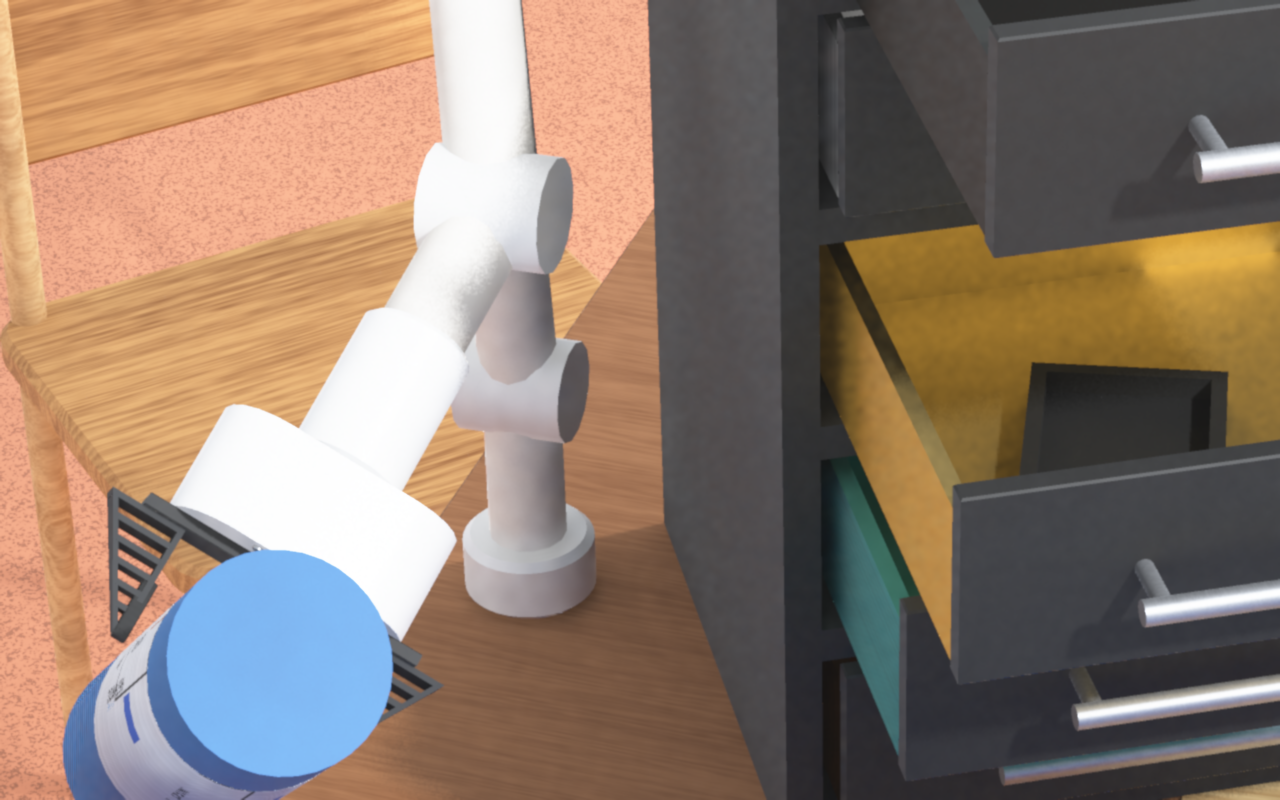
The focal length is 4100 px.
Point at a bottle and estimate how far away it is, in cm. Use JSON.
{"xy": [235, 688], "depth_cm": 155.7}
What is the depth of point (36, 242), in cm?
313.2
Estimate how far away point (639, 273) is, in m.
2.396
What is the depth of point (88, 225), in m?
4.210
